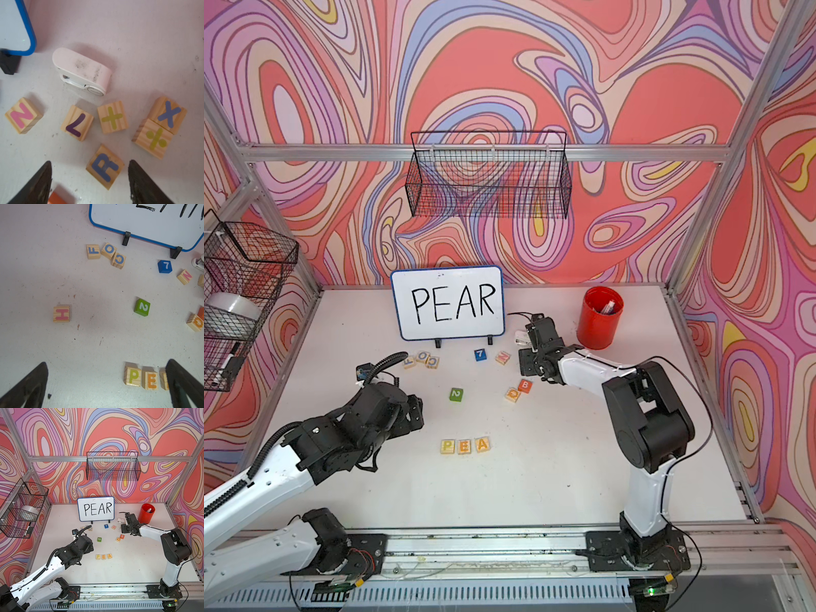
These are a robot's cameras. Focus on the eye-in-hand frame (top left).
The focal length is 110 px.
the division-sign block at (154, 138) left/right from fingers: 6.7 cm right
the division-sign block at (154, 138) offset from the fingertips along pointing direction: 3.3 cm
